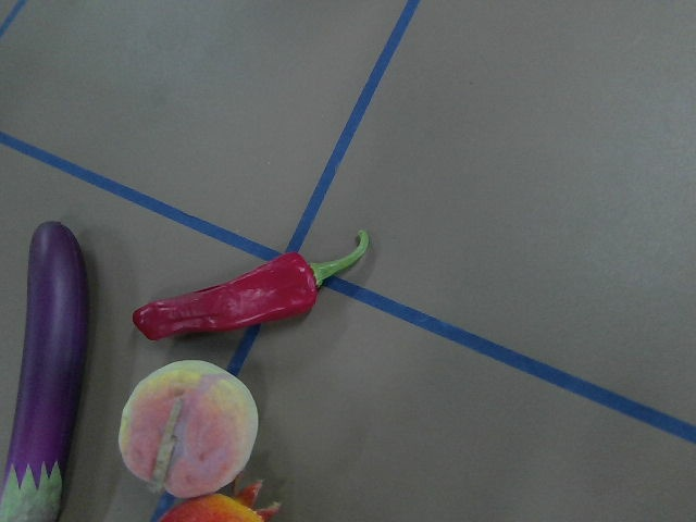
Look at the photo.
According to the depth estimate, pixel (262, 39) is 441 millimeters from the camera.
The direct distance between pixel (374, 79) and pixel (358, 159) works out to 71 millimeters.
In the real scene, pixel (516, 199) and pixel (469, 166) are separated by 42 millimeters, point to point.
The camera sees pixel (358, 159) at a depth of 389 millimeters.
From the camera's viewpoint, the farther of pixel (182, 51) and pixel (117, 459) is pixel (182, 51).
